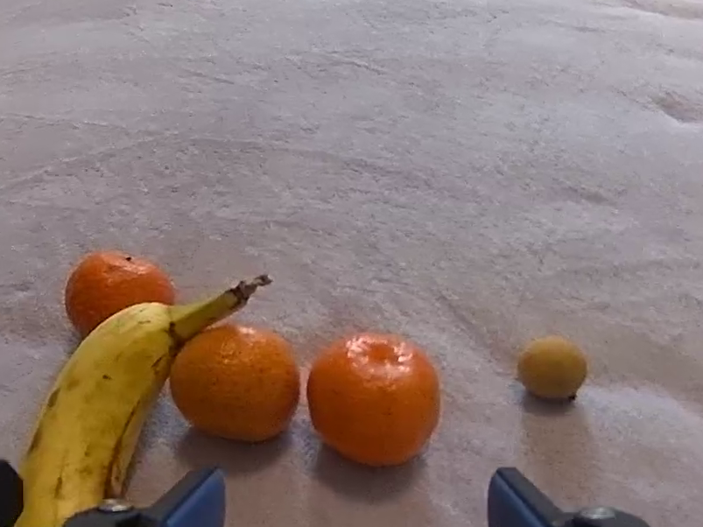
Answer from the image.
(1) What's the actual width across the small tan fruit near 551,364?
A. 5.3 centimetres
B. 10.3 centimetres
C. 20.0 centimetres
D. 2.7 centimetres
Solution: D
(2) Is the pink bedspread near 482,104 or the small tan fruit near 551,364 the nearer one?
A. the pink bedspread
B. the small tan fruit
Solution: B
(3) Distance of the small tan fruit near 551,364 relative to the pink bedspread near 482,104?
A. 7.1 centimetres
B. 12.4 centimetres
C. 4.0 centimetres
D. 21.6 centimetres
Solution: D
